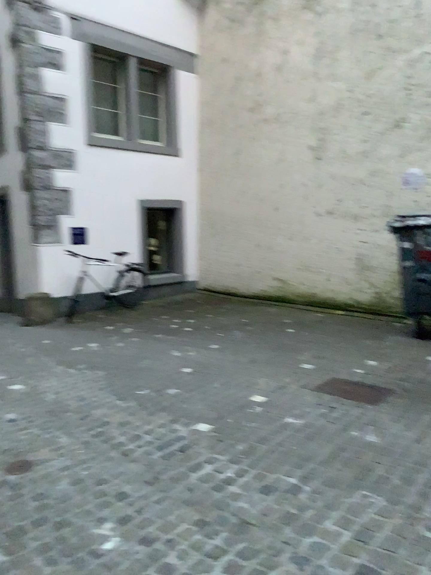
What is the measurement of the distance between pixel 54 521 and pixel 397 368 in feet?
9.99

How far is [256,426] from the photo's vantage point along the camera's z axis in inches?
125

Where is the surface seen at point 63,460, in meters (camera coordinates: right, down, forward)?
(-0.91, 1.07, 2.83)

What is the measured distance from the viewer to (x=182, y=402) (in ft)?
12.1

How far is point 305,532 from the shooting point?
212 cm

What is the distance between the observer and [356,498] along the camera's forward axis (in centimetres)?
234

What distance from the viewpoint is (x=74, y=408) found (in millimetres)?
3660

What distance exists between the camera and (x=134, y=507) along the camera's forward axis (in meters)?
2.33

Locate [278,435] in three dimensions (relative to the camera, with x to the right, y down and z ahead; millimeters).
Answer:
(406, 983, 3021)

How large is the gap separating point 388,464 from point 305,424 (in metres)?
0.65

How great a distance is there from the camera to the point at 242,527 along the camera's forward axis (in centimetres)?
217

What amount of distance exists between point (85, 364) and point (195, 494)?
270cm

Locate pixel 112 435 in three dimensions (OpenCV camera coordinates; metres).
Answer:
(-0.68, 1.03, 3.15)

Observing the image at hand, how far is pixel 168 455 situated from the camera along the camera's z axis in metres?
2.85

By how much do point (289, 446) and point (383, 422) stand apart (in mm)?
699

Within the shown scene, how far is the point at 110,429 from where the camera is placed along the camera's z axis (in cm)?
326
